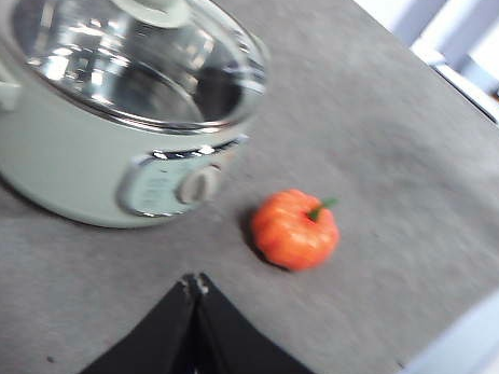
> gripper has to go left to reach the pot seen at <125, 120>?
yes
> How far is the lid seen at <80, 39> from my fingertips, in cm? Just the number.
39.3
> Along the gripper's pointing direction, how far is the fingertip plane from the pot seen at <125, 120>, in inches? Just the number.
8.7
